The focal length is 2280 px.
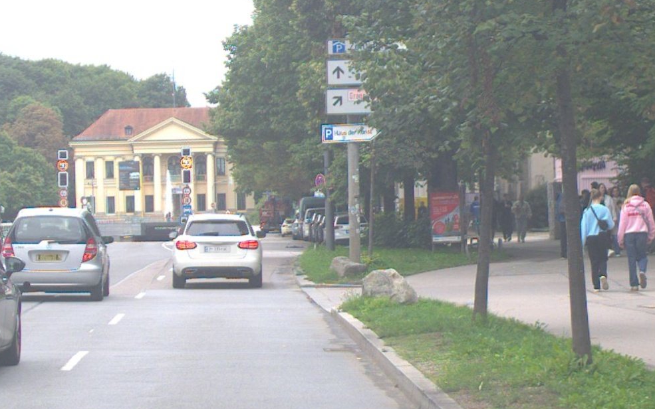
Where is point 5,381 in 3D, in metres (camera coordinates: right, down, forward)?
(-2.67, 1.46, 18.78)

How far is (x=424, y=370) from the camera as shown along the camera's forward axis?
18825 millimetres

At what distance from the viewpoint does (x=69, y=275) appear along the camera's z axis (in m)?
37.1

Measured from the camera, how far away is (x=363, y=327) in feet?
88.1

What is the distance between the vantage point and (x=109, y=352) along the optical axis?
888 inches

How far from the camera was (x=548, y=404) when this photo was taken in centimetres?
1492

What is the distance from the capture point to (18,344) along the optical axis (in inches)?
797

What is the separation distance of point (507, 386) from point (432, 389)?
217 centimetres

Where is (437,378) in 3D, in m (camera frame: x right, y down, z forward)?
(0.85, 1.34, 17.63)

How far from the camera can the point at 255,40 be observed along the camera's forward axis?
7300 centimetres

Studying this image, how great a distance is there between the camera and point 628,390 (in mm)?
15098

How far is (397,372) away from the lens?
65.2 feet

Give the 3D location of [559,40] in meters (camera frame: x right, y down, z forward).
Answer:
(1.66, -1.16, 16.38)
